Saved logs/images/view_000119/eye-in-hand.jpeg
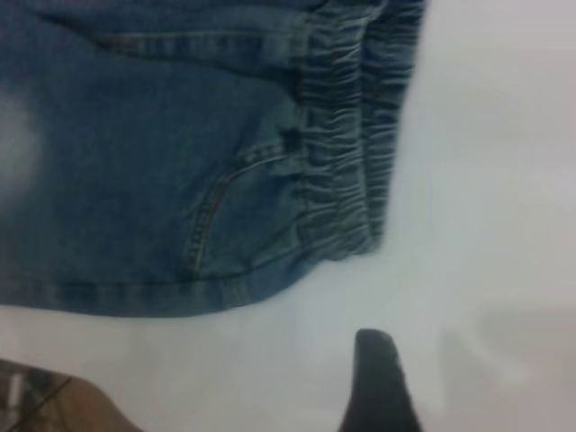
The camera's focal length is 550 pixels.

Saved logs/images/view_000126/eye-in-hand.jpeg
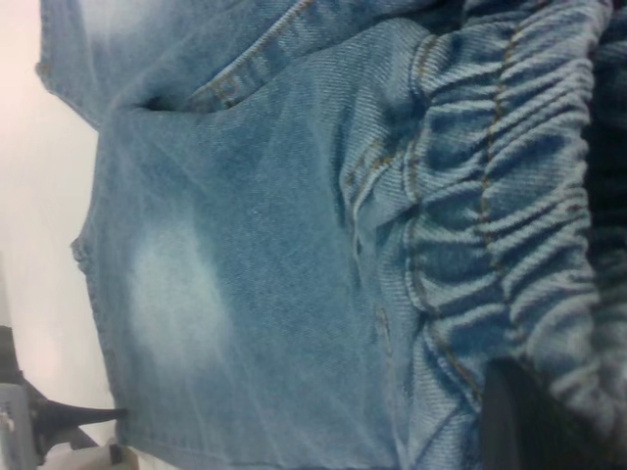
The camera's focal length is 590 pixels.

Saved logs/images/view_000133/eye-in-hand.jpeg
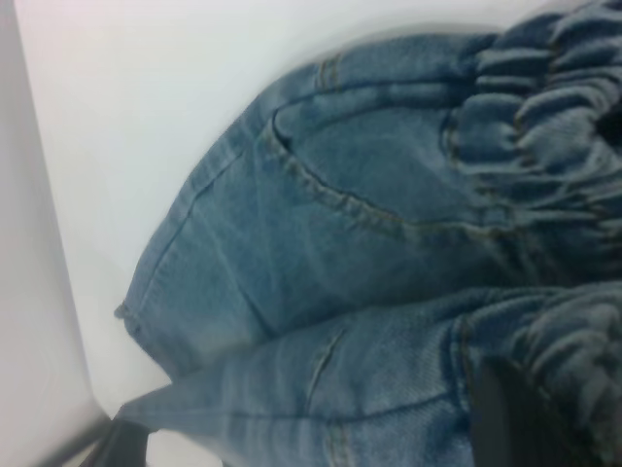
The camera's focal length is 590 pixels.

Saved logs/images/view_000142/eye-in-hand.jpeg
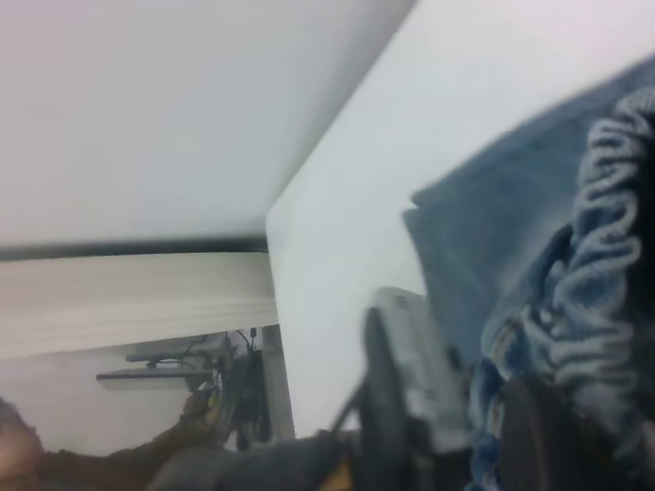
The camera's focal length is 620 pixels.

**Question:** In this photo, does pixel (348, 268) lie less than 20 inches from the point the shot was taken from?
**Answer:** no

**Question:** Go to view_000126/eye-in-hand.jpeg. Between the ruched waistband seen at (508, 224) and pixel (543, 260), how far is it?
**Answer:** 0.4 inches

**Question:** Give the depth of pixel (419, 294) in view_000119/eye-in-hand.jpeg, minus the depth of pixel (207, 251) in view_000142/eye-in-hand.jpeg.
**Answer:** -32.9 inches

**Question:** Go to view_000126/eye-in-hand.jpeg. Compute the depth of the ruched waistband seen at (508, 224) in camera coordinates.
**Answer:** 4.4 inches

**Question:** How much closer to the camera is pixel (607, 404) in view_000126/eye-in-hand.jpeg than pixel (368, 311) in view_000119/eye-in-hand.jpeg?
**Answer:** 9.4 inches

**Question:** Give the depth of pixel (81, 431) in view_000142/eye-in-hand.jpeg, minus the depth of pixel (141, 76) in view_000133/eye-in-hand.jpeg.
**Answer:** 72.3 inches

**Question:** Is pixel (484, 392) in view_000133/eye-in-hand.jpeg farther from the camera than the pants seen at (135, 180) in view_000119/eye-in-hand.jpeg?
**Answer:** no

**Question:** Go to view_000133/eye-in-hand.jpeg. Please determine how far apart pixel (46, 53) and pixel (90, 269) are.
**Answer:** 10.3 inches

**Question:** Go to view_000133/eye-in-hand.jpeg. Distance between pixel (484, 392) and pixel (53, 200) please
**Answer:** 21.2 inches

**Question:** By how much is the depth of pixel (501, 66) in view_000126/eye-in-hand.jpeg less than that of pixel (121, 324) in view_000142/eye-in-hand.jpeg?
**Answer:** 35.7 inches

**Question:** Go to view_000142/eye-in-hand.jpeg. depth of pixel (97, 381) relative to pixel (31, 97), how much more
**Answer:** 62.4 inches

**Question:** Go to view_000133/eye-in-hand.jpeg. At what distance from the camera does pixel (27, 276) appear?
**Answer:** 24.9 inches

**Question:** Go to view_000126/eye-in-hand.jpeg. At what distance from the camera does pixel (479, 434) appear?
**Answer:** 4.7 inches

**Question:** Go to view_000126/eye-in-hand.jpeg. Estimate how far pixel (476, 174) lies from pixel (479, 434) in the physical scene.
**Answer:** 2.0 inches

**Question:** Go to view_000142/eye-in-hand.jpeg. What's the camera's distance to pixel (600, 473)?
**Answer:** 4.5 inches

